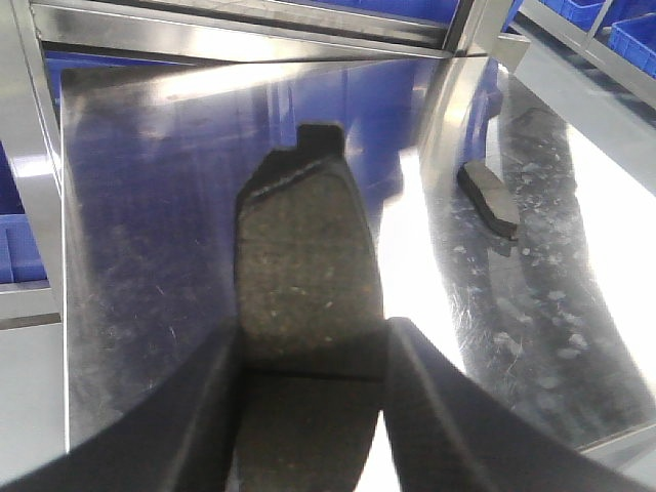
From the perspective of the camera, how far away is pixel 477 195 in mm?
522

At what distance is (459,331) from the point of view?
40.4 cm

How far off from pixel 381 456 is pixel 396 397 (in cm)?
25.0

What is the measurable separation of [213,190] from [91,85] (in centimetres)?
21.6

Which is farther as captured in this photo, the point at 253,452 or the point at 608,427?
the point at 608,427

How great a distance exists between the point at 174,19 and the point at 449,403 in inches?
24.15

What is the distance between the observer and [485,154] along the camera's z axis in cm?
59.5

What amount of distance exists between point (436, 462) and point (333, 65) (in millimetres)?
662

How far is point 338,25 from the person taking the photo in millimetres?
724

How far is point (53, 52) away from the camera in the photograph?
0.579m

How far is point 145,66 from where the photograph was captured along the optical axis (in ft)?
2.020

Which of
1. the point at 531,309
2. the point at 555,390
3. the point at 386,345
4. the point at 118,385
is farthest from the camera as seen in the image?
the point at 531,309

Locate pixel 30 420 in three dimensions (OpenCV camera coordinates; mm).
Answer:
(-595, 412, 1064)

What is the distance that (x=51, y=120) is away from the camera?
0.610 metres

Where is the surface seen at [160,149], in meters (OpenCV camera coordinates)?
(-0.156, -0.074, 0.510)

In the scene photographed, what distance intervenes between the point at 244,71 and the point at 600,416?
1.713 ft

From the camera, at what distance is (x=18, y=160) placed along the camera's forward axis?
0.630 metres

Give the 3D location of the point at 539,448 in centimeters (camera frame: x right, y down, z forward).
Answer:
(3.0, 3.1, 6.9)

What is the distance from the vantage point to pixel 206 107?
57.5 centimetres

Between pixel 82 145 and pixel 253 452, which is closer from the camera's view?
pixel 253 452

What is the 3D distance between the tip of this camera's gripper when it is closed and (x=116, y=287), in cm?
30.4

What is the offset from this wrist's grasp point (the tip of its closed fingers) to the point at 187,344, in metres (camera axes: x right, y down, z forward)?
(-0.091, 0.056, 0.238)

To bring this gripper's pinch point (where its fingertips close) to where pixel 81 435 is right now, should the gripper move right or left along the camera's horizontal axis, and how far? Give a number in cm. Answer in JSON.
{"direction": "left", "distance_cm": 14.1}

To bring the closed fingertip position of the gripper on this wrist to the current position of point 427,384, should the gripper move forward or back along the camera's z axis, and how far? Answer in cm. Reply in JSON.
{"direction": "back", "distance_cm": 3.3}

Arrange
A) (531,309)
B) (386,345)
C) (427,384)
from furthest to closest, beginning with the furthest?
(531,309), (386,345), (427,384)

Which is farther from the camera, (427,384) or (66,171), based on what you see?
(66,171)

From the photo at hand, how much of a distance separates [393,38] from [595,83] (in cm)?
228.1
